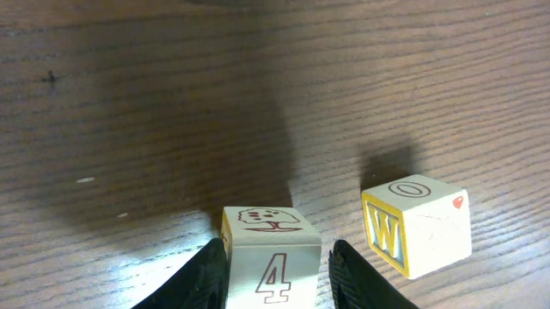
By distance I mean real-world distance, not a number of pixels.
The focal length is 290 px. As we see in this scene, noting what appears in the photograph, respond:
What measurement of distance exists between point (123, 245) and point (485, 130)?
0.177 meters

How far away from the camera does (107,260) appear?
0.348 feet

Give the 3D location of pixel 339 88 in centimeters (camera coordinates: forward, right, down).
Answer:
(12.1, 2.7, -2.8)

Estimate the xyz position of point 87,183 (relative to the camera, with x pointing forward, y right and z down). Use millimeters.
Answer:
(101, -66, 10)

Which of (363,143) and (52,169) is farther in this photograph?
(363,143)

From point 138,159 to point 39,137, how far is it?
0.031 metres

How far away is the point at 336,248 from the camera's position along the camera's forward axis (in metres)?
0.088

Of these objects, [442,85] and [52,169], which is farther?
[442,85]

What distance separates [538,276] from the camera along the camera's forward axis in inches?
6.82

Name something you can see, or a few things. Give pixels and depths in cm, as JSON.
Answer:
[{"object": "cream block", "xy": [270, 236], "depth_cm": 8.8}]

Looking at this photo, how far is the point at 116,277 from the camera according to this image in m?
0.108

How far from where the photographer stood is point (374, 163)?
0.428 ft

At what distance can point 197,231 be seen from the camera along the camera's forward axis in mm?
113

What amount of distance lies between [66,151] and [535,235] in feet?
0.800

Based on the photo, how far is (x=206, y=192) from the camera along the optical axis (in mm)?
112

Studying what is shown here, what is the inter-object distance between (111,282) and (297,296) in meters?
0.071

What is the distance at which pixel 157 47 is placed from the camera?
100 mm
